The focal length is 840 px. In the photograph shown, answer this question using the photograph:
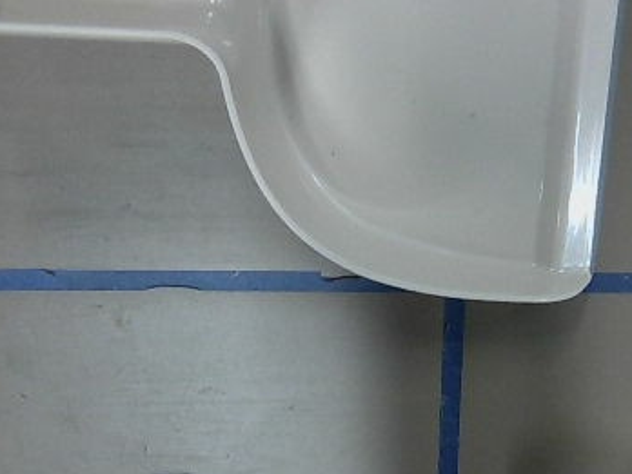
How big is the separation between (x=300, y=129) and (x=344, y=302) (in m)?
0.08

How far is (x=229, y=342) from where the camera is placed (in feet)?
1.32

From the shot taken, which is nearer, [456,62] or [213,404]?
[456,62]

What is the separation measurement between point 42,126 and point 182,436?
15.8 centimetres

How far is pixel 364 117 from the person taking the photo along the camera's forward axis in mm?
381

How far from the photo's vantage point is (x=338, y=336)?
15.69 inches

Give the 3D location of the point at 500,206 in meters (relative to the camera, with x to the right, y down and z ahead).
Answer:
(0.084, -0.014, 0.379)

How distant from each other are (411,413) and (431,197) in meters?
0.10

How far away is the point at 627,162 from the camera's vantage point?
1.258 feet

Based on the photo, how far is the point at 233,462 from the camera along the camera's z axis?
1.336 ft

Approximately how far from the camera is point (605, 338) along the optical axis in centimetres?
39.1

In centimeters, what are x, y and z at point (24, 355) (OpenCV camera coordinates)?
(-13.8, 5.7, 40.8)

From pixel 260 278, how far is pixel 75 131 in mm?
107

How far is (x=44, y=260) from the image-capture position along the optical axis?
0.40m

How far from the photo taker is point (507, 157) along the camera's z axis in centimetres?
37.6

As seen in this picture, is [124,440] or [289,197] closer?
[289,197]

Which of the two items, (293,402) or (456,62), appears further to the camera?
(293,402)

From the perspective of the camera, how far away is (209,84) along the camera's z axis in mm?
393

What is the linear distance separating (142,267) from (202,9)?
12.2 cm

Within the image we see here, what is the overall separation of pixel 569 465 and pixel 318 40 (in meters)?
0.23

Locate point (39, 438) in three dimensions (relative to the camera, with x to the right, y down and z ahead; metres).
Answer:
(-0.134, 0.098, 0.412)
